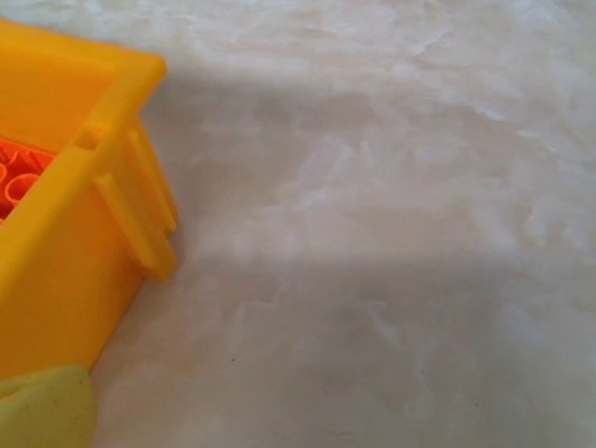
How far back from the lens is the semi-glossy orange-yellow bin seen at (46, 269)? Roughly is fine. It's roughly 13 centimeters from the lens.
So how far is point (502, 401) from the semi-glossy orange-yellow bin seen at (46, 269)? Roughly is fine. About 14 centimeters, straight-line.
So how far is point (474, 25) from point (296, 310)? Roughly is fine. It comes to 19 centimeters.
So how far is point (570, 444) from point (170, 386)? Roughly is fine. 13 centimeters or so.
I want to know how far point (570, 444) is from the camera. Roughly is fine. Approximately 16 centimeters.
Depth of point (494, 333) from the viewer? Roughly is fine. I'd estimate 18 centimeters.
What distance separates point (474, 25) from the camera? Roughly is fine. Looks like 28 centimeters.
